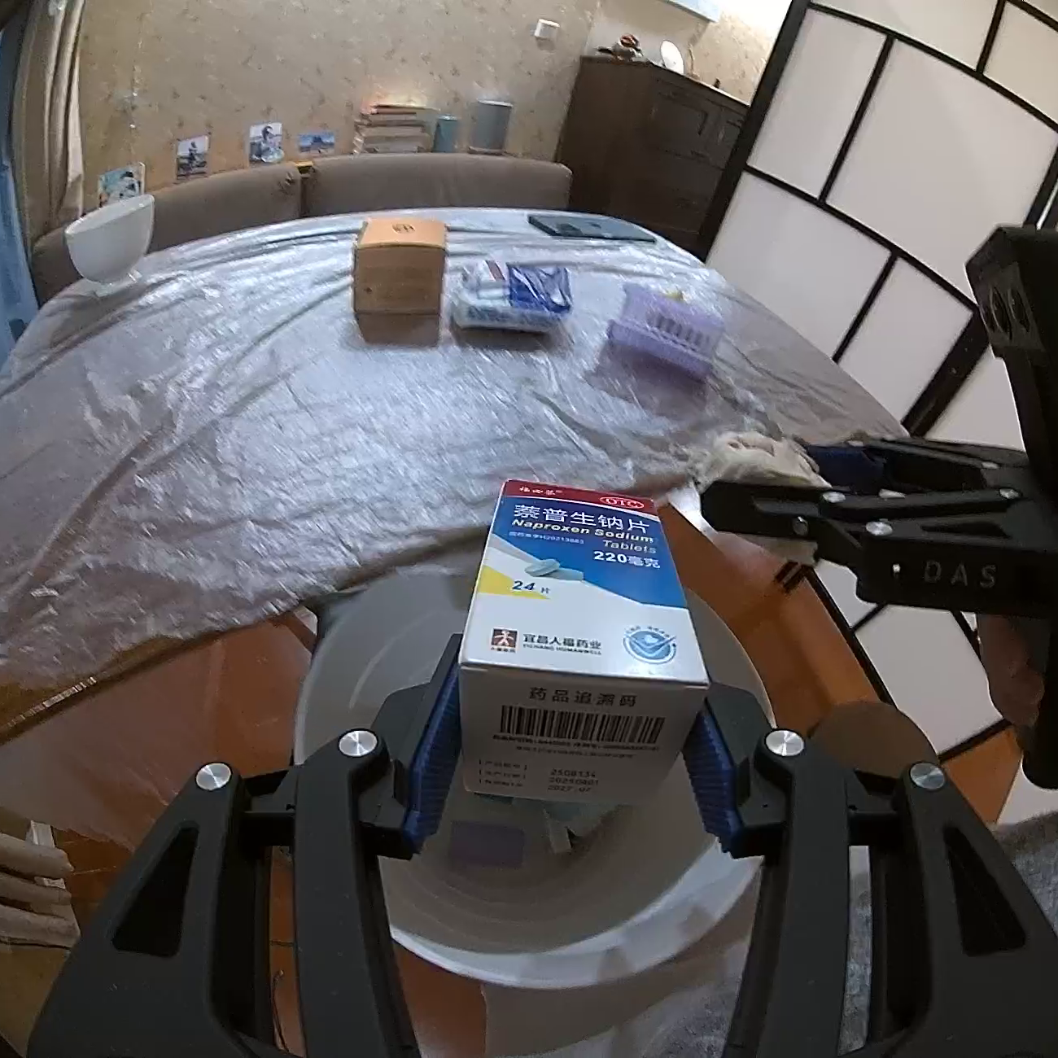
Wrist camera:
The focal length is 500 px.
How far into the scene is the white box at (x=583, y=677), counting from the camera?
8.8 cm.
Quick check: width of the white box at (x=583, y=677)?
4.6 cm.
